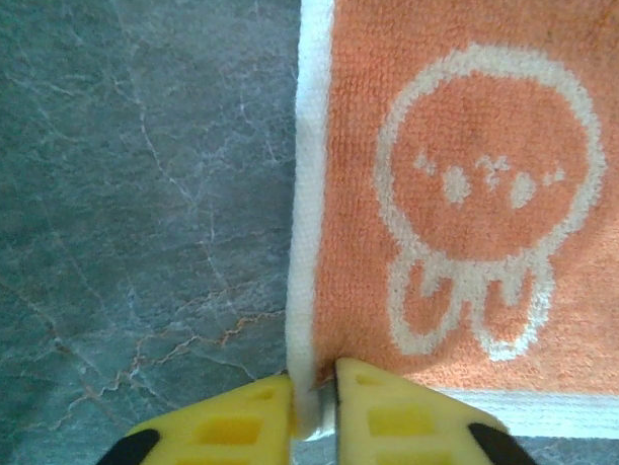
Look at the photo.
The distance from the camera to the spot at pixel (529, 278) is 9 cm.
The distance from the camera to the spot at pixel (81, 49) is 7 cm.
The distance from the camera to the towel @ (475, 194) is 8 cm.
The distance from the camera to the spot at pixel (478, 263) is 9 cm.
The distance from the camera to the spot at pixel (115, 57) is 7 cm.
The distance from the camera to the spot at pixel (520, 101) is 8 cm.
